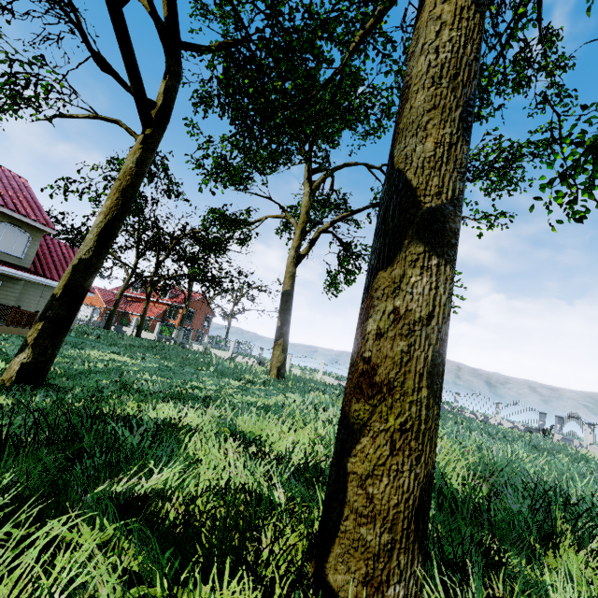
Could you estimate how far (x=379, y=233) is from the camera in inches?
124

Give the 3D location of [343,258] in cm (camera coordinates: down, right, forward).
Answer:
(-369, 403, 2712)

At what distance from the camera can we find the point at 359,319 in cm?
319

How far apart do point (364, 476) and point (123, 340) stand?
25.2 meters

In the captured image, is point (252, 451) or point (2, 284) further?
point (2, 284)

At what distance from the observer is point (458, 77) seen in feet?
9.68

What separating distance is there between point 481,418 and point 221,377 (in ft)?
72.8

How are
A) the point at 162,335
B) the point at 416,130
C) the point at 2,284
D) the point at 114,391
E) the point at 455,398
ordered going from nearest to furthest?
the point at 416,130
the point at 114,391
the point at 2,284
the point at 455,398
the point at 162,335

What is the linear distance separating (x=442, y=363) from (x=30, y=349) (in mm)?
8787

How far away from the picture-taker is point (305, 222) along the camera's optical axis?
2355 cm

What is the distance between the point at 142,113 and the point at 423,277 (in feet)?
33.2

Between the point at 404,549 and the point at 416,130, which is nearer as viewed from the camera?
the point at 404,549

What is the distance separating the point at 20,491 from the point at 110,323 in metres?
36.8

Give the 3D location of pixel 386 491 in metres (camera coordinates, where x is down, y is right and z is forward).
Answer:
(1.63, 0.74, 2.54)

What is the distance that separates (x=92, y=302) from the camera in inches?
1837

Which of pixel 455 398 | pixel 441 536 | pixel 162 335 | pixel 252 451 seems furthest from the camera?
pixel 162 335

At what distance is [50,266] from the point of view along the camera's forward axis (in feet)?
67.7

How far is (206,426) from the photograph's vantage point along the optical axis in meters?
6.88

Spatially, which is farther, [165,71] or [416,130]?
[165,71]

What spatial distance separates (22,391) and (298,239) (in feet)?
62.2

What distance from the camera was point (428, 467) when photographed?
2631mm

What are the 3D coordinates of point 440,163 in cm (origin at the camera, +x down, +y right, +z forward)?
(-129, 135, 286)

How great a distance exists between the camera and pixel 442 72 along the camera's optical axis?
2949 mm
